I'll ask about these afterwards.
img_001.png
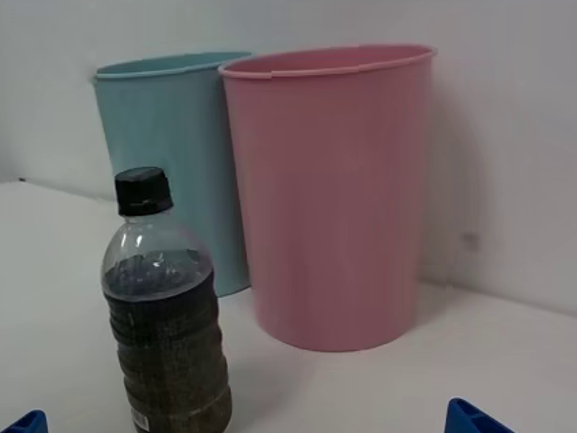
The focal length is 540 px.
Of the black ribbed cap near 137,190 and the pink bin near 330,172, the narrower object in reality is the black ribbed cap.
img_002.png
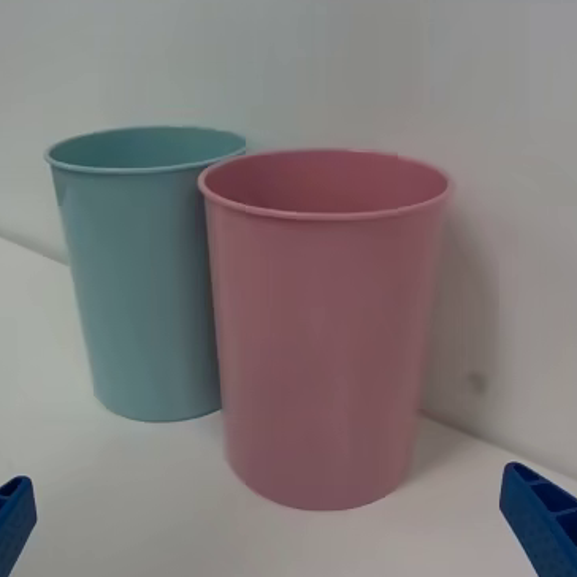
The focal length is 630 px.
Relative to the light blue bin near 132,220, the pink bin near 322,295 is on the right in the image.
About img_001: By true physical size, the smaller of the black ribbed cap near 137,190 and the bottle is the black ribbed cap.
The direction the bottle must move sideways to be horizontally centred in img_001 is right.
